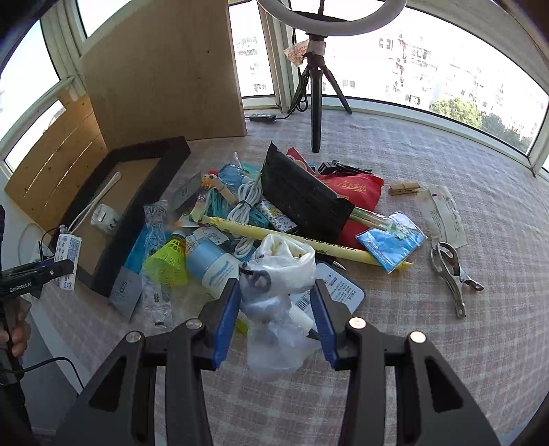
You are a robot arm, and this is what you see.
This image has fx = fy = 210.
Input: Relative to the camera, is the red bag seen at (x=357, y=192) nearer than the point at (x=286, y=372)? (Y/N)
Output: N
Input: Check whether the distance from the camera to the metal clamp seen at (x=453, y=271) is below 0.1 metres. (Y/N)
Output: N
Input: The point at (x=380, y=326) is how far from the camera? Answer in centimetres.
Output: 20.1 centimetres
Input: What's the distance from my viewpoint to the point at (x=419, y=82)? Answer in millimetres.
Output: 336 millimetres
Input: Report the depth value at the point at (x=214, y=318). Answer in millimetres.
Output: 80 millimetres
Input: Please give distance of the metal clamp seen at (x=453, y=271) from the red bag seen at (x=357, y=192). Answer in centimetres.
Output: 18.1 centimetres
